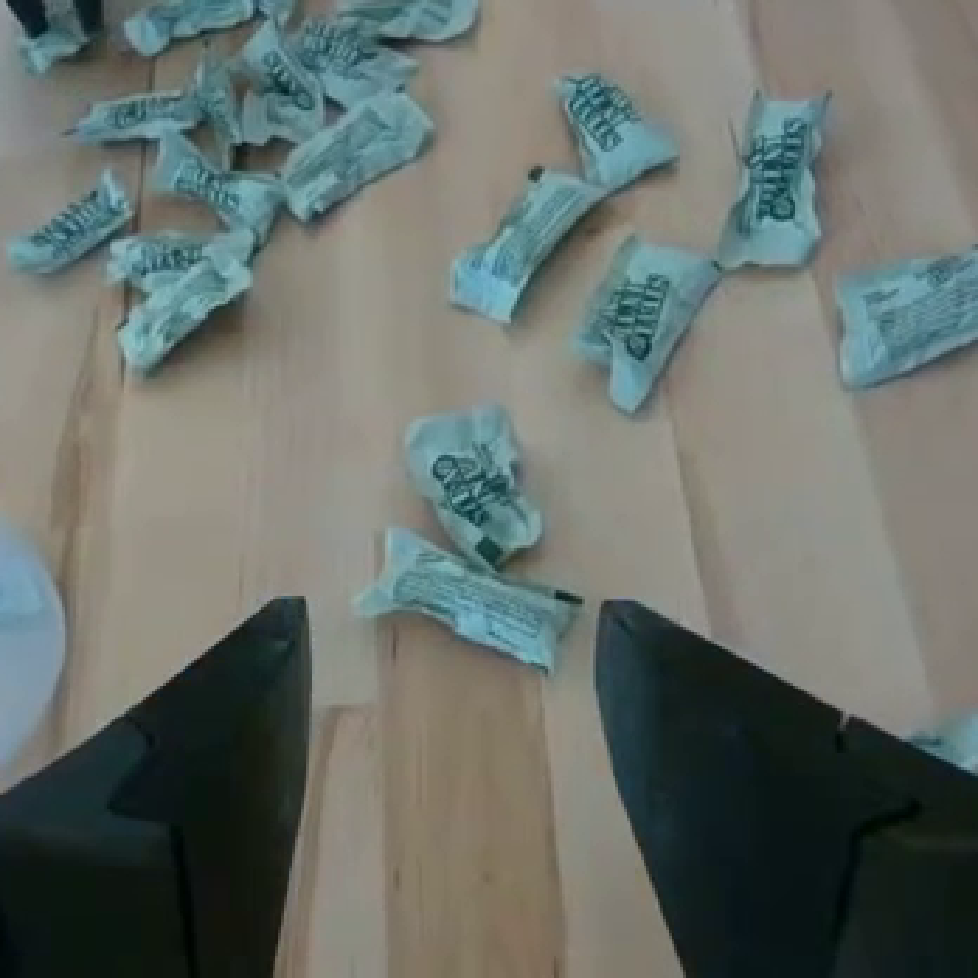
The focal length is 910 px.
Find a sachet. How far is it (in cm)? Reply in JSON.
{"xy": [470, 600], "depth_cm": 23.9}
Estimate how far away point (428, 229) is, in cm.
30.3
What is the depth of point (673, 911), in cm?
8.6
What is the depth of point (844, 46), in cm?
28.8
